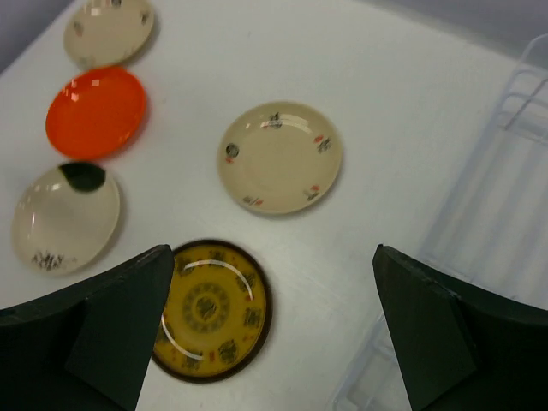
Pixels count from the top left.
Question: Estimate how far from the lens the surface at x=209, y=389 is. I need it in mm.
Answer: 350 mm

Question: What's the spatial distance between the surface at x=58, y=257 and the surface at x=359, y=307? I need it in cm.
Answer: 37.1 cm

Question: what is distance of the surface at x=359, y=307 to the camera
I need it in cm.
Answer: 35.5 cm

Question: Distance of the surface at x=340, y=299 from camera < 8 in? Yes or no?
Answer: no

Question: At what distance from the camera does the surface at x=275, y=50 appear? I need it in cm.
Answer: 48.2 cm

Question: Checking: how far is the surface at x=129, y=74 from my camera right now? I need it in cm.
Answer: 49.1 cm

